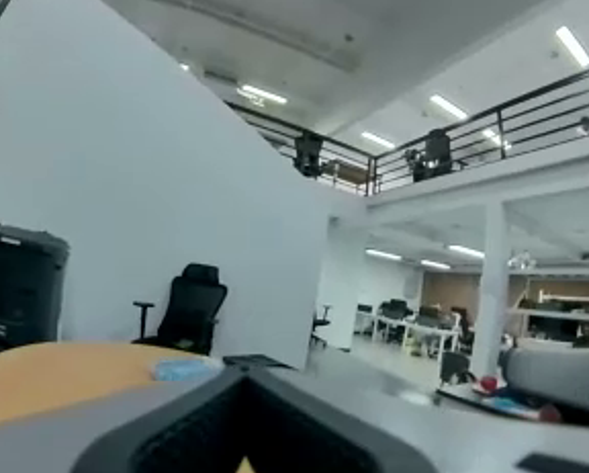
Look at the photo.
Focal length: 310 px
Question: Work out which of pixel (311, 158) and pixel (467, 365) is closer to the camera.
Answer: Pixel (467, 365)

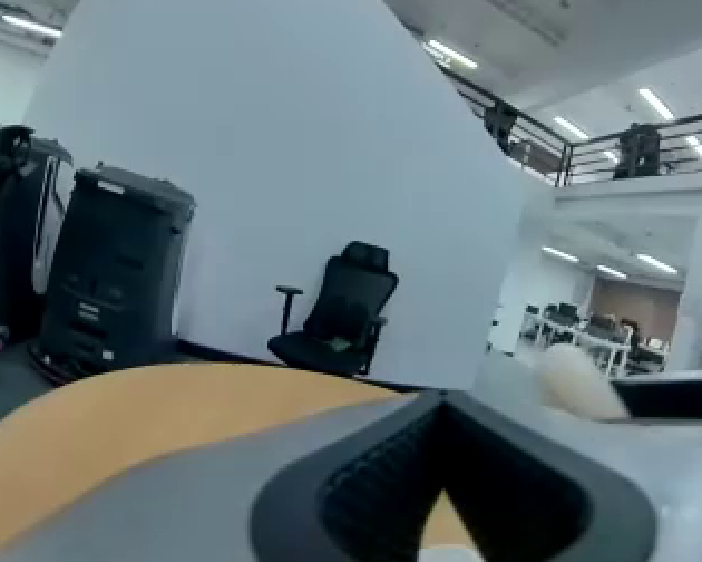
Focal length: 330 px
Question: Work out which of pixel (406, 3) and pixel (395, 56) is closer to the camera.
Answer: Pixel (395, 56)

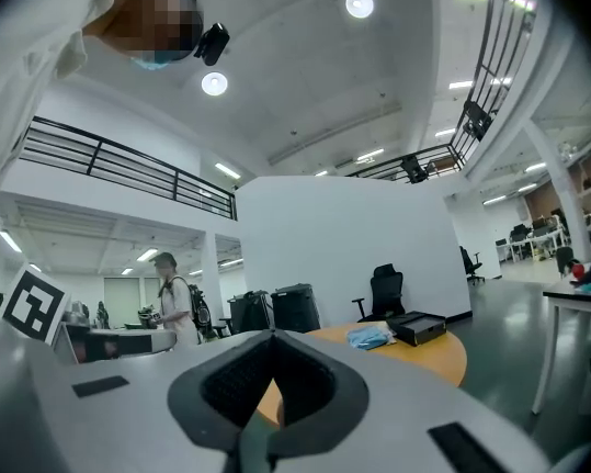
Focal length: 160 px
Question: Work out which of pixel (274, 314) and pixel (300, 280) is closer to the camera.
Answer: Pixel (274, 314)

